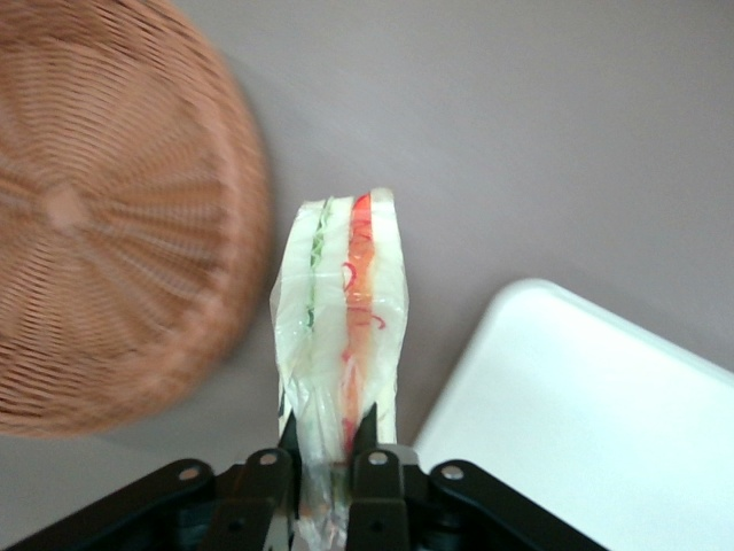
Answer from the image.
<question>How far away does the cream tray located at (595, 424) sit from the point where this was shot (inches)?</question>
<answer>13.2 inches</answer>
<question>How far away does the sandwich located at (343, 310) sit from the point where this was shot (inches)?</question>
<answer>6.4 inches</answer>
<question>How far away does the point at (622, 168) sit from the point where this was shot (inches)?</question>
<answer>12.2 inches</answer>
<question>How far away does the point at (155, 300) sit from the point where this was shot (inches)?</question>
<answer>12.3 inches</answer>
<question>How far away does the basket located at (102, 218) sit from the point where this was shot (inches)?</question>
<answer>11.9 inches</answer>
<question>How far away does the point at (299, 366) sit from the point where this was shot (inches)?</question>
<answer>5.9 inches</answer>
